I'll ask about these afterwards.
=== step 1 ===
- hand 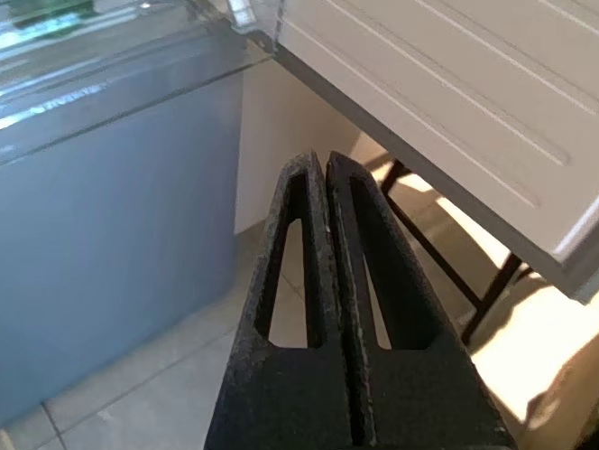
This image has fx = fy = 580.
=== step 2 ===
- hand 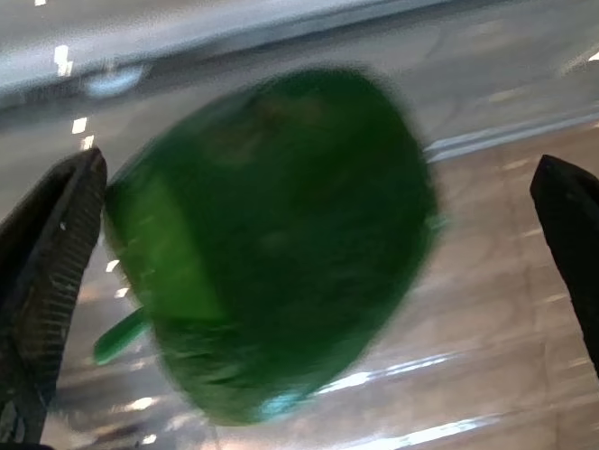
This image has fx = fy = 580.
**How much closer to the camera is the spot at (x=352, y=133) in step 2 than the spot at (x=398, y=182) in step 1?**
152 cm

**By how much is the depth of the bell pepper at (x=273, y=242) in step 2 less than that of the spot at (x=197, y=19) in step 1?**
47 cm

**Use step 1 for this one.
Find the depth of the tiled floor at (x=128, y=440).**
120 cm

